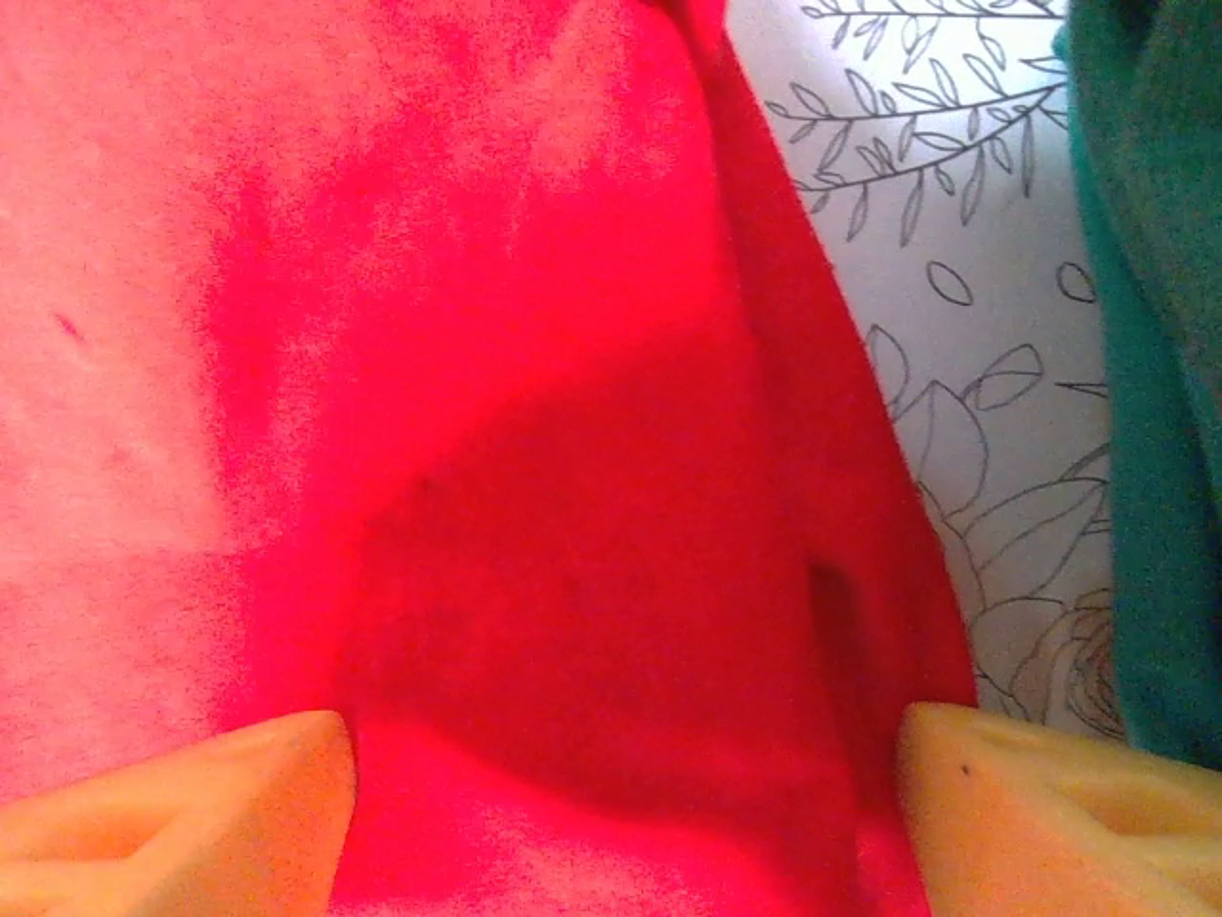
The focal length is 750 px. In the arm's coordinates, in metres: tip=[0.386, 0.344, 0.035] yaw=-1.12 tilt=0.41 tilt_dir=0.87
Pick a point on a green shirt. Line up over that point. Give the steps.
Green shirt: pixel (1156, 383)
Where the gripper would land: (637, 713)
Error right in the image ≈ 0.065 m
Error up in the image ≈ 0.044 m
Image right, in the arm's axes = (cos(yaw), sin(yaw)) = (cos(-1.12), sin(-1.12)) = (0.436, -0.900)
Image up, in the arm's axes = (-sin(yaw), cos(yaw)) = (0.900, 0.436)
Move = error right × image right + error up × image up = 0.065 × (0.436, -0.900) + 0.044 × (0.900, 0.436) = (0.068, -0.039) m
Target = tip + move = (0.386, 0.344) + (0.068, -0.039) = (0.454, 0.305) m
Length of the move = √(0.068² + (-0.039)²) = 0.078 m
Already lined up (within 0.02 m)? 0.078 ≥ 0.02, so no
